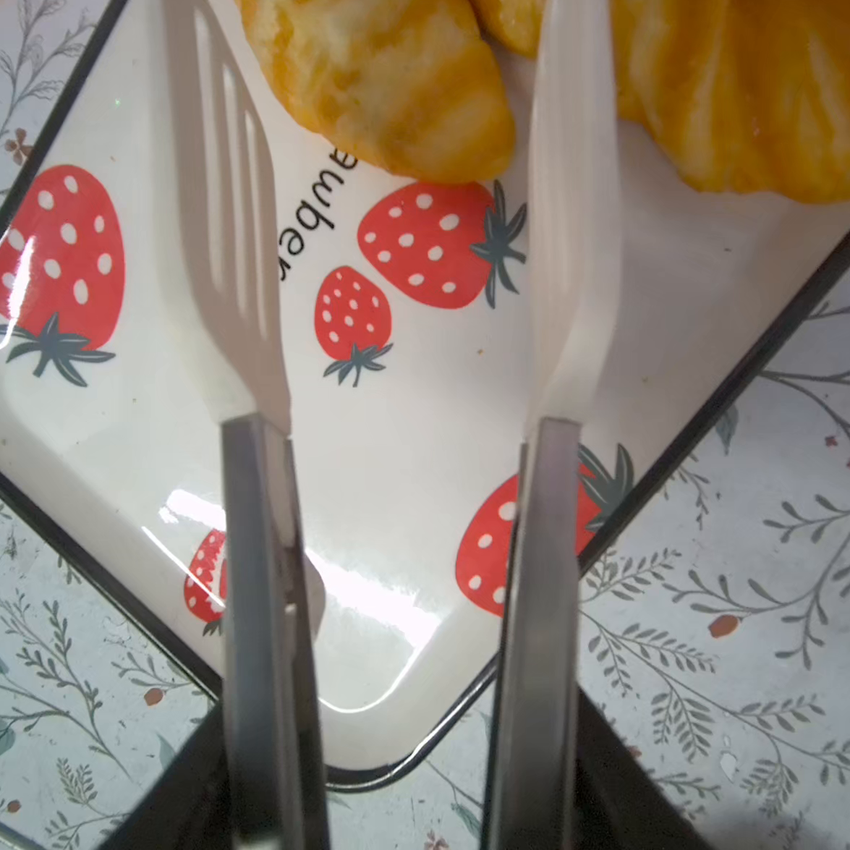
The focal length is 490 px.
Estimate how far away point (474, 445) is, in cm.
19.3
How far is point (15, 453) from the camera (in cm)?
22.0
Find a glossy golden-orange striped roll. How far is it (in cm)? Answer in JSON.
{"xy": [374, 56], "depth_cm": 14.8}
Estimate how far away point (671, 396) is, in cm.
17.9
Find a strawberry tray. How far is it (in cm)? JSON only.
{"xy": [69, 411], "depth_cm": 22.0}
